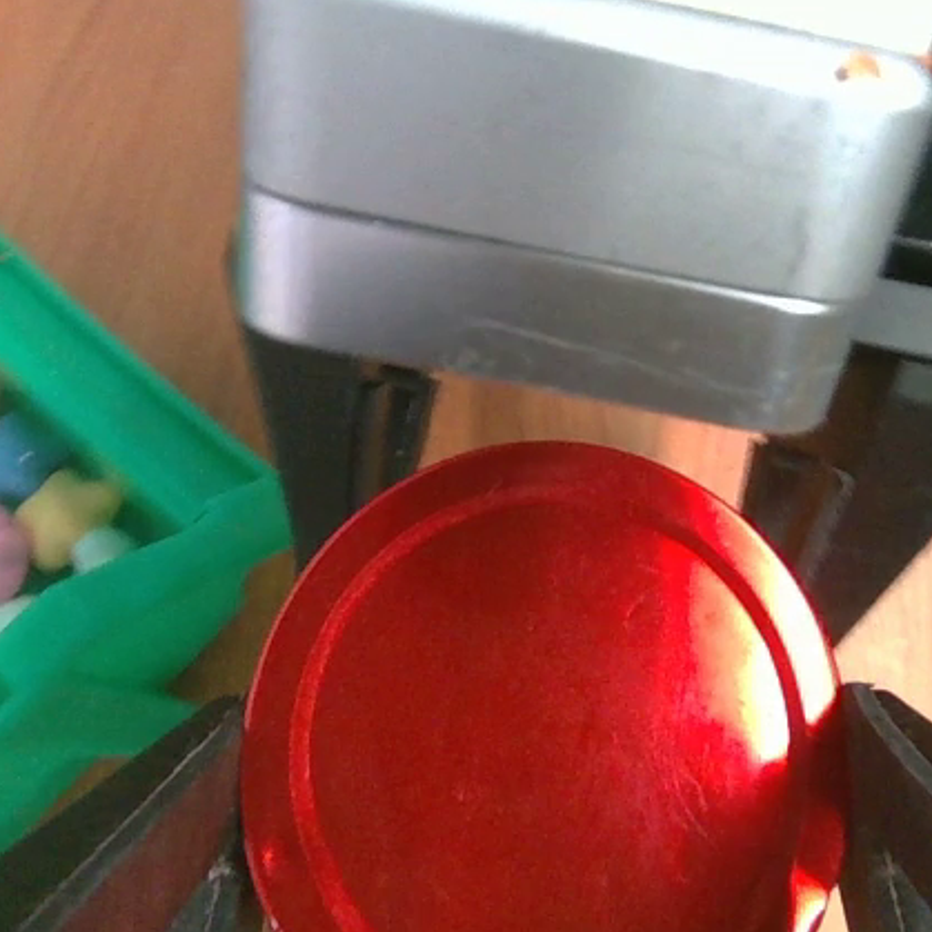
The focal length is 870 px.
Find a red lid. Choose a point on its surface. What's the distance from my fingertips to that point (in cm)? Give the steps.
Where the fingertips would meet: pixel (554, 751), depth: about 9.5 cm
Red lid: pixel (543, 739), depth: about 8.6 cm
Ahead = object depth - fingertip depth = 8.6 - 9.5 = -0.9 cm
Right of the fingertips: about -0.1 cm
Down from the fingertips: about -0.5 cm
Total distance = sqrt(ahead^2 + right^2 + down^2) = sqrt((-0.9)^2 + (-0.1)^2 + (-0.5)^2) = 1.0 cm
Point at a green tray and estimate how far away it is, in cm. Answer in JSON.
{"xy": [63, 695], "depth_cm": 13.7}
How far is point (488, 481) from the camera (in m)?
0.096
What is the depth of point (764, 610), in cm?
9.2
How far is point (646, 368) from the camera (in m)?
0.084
